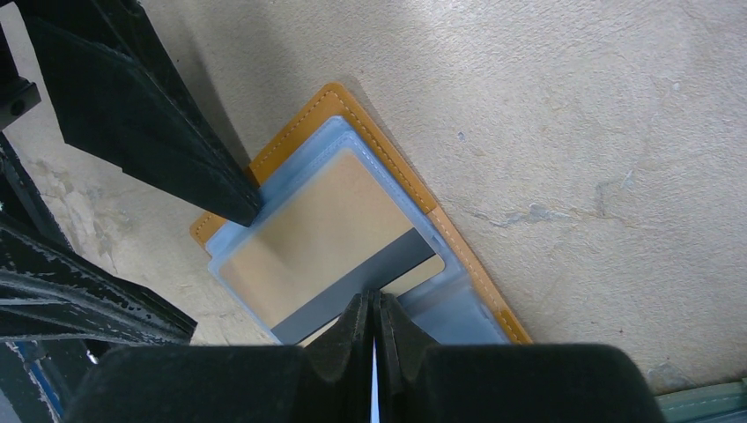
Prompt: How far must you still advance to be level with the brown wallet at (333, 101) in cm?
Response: 4.8

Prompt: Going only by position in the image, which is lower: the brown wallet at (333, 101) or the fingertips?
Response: the fingertips

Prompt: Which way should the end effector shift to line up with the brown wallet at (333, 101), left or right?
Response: left

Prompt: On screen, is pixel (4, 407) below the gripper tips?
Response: yes

